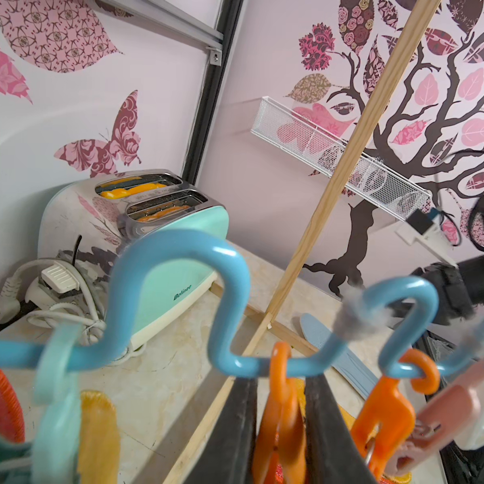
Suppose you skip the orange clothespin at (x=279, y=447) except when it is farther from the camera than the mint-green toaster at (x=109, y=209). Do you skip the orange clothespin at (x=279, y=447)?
yes
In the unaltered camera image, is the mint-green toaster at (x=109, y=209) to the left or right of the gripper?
left
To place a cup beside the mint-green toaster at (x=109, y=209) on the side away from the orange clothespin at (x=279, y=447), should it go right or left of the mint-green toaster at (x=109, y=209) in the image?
left
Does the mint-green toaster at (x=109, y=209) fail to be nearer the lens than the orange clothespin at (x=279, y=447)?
yes
